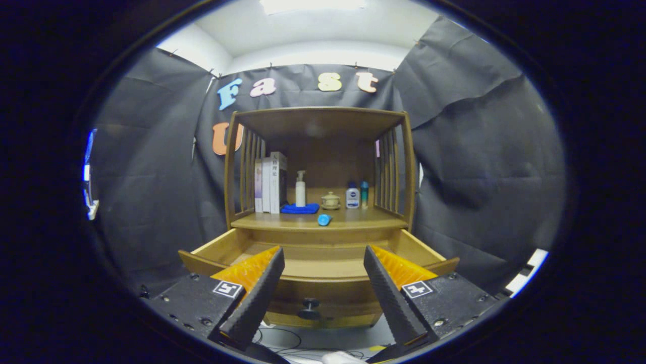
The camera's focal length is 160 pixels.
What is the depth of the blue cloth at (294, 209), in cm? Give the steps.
Physical size ≈ 15.1 cm
Opposite edges: (280, 210), (318, 208)
Size in pixels = sqrt((318 - 280)^2 + (210 - 208)^2) = 38 px
Depth = focal length * physical size / size in pixels = 160 * 15.1 / 38 = 63.6 cm
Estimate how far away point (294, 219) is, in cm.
52.9
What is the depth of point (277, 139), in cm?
73.1
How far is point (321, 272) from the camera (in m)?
0.375
